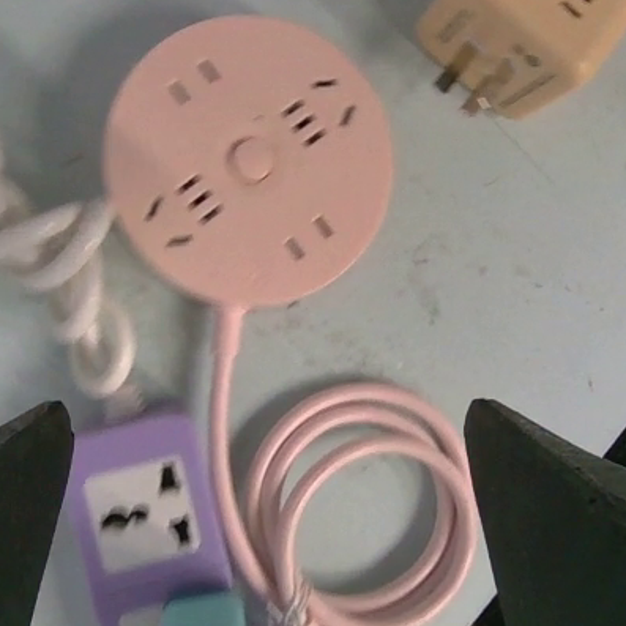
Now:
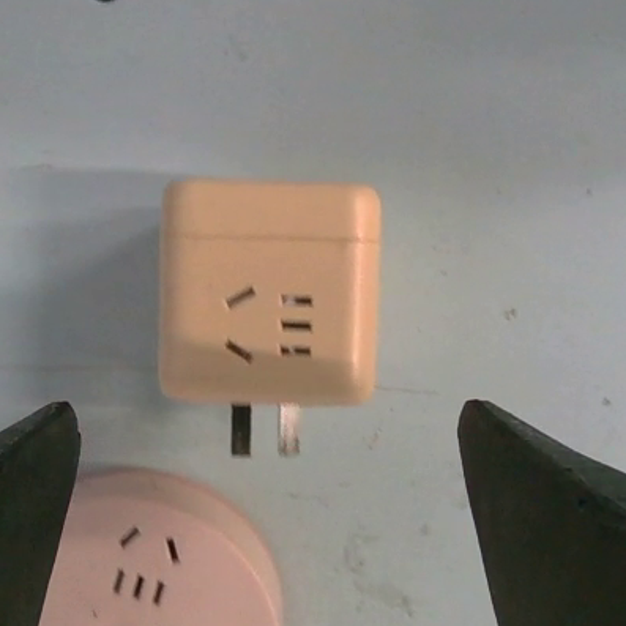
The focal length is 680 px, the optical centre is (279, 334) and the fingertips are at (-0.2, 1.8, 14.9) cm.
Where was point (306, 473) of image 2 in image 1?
[434, 170]
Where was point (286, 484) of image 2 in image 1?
[416, 165]
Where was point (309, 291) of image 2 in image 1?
out of view
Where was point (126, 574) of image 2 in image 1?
[303, 108]
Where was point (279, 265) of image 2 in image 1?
out of view
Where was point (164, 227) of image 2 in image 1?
out of view
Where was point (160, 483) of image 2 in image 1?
[365, 77]
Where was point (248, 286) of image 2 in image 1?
out of view
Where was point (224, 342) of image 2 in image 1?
out of view
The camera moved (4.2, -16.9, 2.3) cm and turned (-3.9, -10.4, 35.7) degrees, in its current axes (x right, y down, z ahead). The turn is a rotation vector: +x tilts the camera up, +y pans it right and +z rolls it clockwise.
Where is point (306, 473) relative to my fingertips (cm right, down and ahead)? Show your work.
Same point in image 1: (434, 170)
Lens distortion: small
Corrected for the turn = (434, 170) rotated by (3.9, 10.4, -35.7) degrees = (416, 12)
Parallax in y = 12 - 473 = -461 px
Pixels from centre = 12 - 334 = -322 px
Depth = (focal length * move down - pixels from centre * move ahead) / parallax = (680 * (-16.9) - (-322) * 2.3) / (-461) = (-11492 - (-740.6)) / (-461) = -10751.4 / (-461) = 23.3 cm
Right of the camera = (x - centre x) * depth / focal length = (306 - 279) * 23.3 / 680 = 0.9 cm
Down from the camera = (y - centre y) * depth / focal length = (473 - 334) * 23.3 / 680 = 4.8 cm
From the fingertips = (right, down, depth) - fingertips = (0.9, 4.8, 23.3) - (-0.2, 1.8, 14.9) = (1.1, 3.0, 8.4) cm
If I closed now, would that point be between the fingertips? no
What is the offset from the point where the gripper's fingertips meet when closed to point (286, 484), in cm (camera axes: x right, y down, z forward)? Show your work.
Same point in image 1: (416, 165)
Lens distortion: small
Corrected for the turn = (416, 165) rotated by (3.9, 10.4, -35.7) degrees = (397, 20)
Parallax in y = 20 - 484 = -464 px
Pixels from centre = 20 - 334 = -314 px
Depth = (focal length * move down - pixels from centre * move ahead) / parallax = (680 * (-16.9) - (-314) * 2.3) / (-464) = (-11492 - (-722.2)) / (-464) = -10769.8 / (-464) = 23.2 cm
Right of the camera = (x - centre x) * depth / focal length = (286 - 279) * 23.2 / 680 = 0.2 cm
Down from the camera = (y - centre y) * depth / focal length = (484 - 334) * 23.2 / 680 = 5.1 cm
From the fingertips = (right, down, depth) - fingertips = (0.2, 5.1, 23.2) - (-0.2, 1.8, 14.9) = (0.4, 3.3, 8.3) cm
If I closed now, would that point be between the fingertips? no
